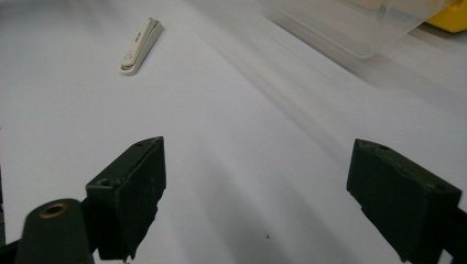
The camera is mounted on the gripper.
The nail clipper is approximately 1.5 cm in width.
